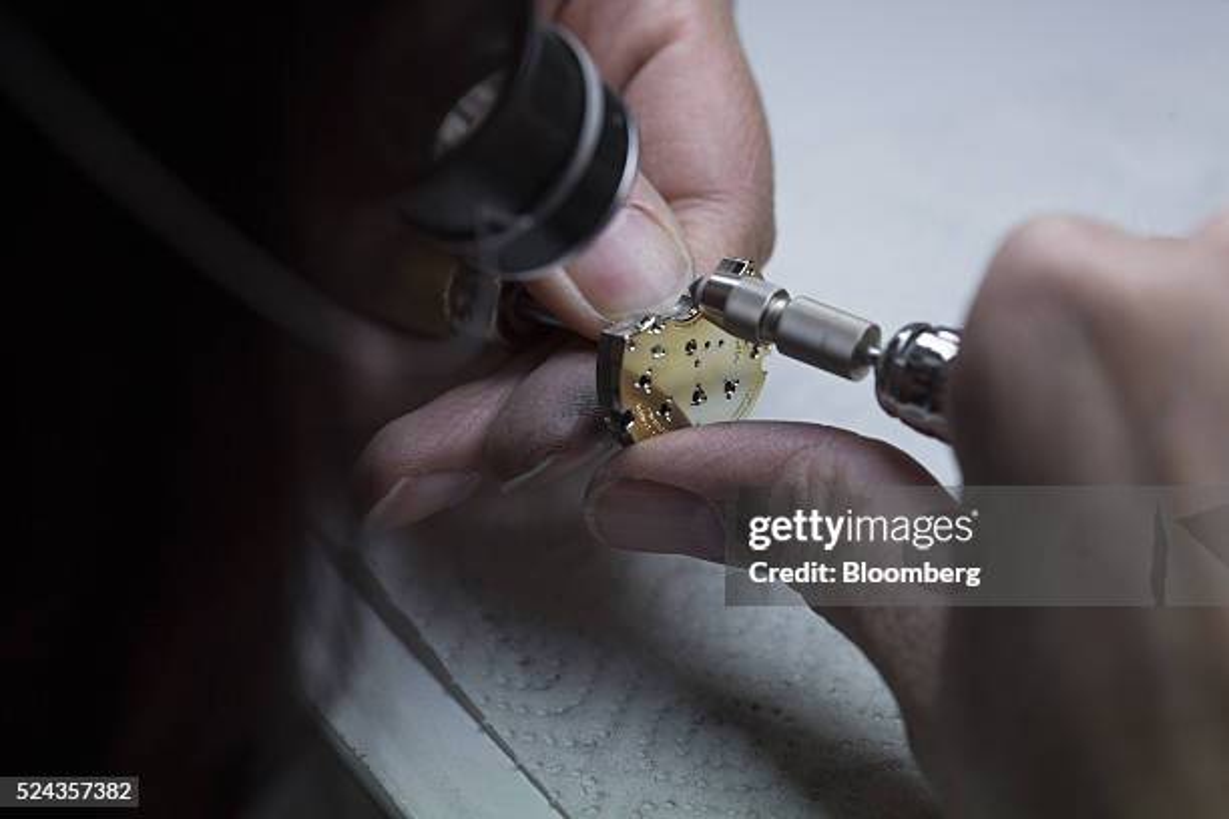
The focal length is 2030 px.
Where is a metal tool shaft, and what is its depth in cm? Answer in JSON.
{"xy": [838, 342], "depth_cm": 27.6}
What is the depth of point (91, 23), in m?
0.203
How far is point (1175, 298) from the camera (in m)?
0.240
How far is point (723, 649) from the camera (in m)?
0.327
